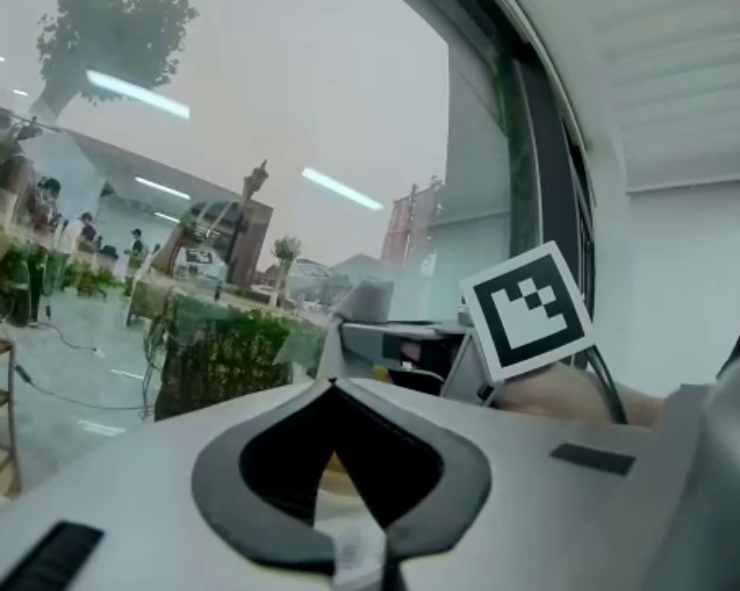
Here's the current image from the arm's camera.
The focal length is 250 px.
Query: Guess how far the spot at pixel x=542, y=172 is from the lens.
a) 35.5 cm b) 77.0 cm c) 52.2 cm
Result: b
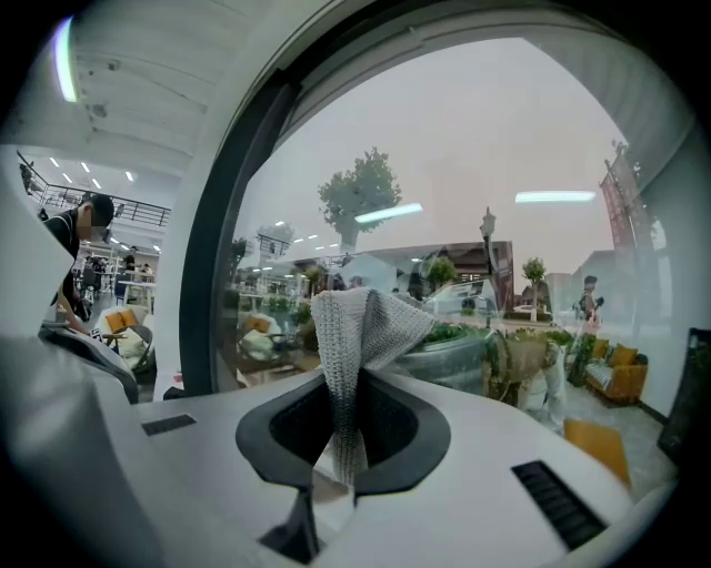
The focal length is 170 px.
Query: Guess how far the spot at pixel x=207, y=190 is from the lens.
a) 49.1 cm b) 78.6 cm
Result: a
